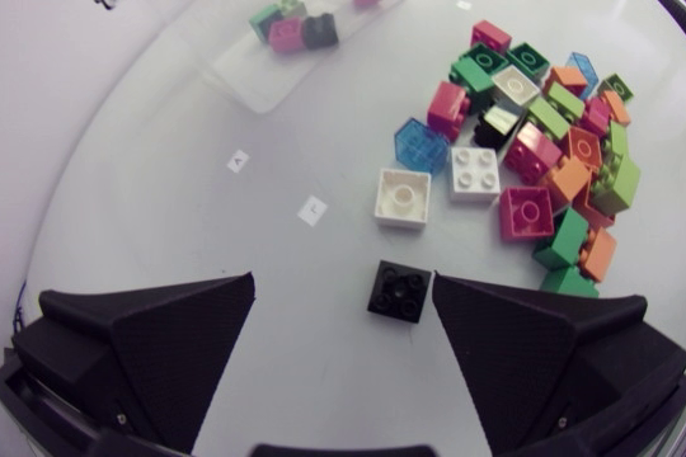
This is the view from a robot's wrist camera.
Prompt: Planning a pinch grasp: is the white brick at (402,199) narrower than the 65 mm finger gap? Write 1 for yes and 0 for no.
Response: 1

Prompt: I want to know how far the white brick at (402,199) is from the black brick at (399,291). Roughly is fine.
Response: Somewhere around 57 mm.

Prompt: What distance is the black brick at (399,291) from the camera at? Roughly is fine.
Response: Estimated at 161 mm.

